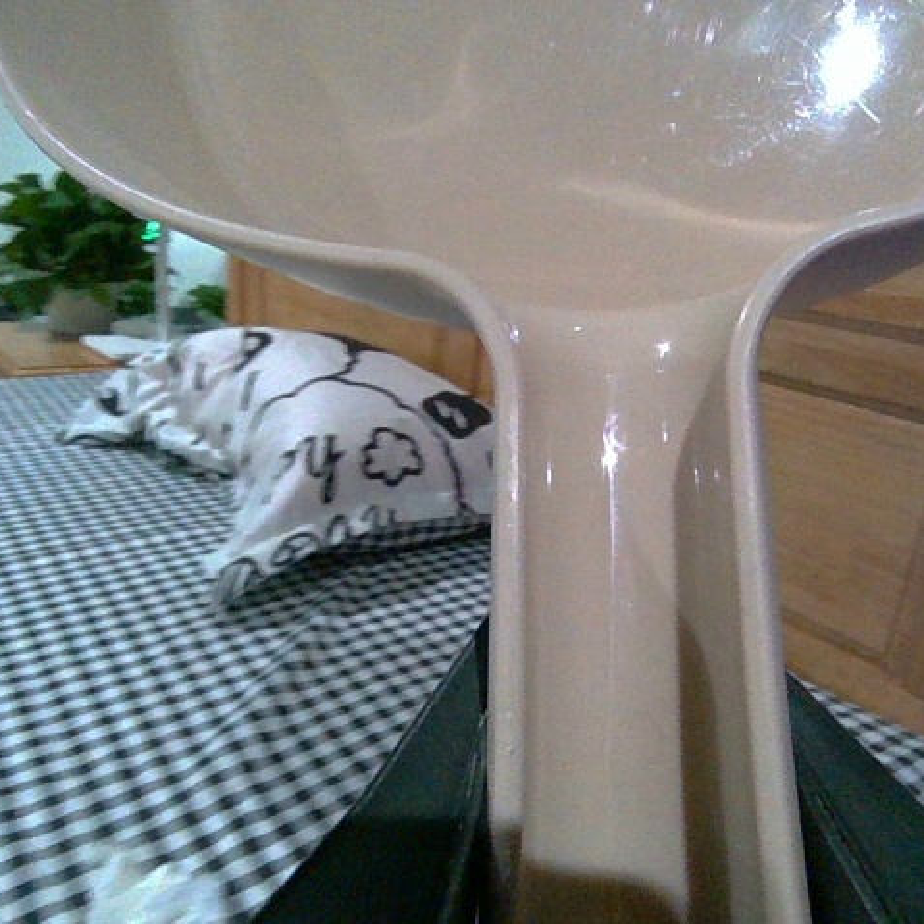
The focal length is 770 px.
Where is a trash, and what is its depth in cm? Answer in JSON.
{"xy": [143, 890], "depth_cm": 40.3}
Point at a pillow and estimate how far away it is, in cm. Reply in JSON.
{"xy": [310, 451], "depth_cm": 68.9}
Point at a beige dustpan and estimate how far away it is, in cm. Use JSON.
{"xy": [563, 154], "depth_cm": 16.6}
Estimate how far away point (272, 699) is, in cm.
56.5
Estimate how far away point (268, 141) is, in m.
0.170
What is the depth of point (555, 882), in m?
0.073
